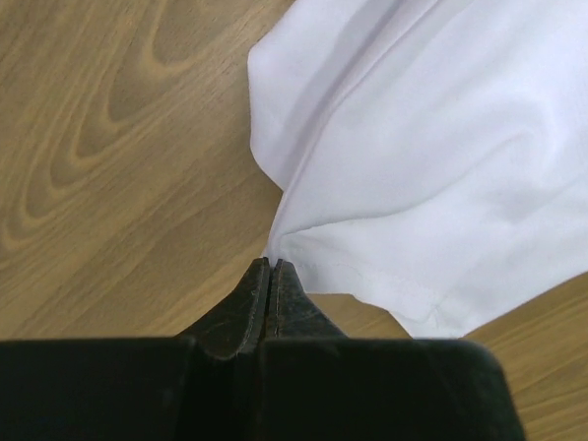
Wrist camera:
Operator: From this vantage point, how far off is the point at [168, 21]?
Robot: That's 154 millimetres.
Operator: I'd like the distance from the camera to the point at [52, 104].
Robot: I'd say 173 millimetres.
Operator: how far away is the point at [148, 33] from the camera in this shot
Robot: Looks like 156 millimetres.
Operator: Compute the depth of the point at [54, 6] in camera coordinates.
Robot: It's 154 millimetres away.
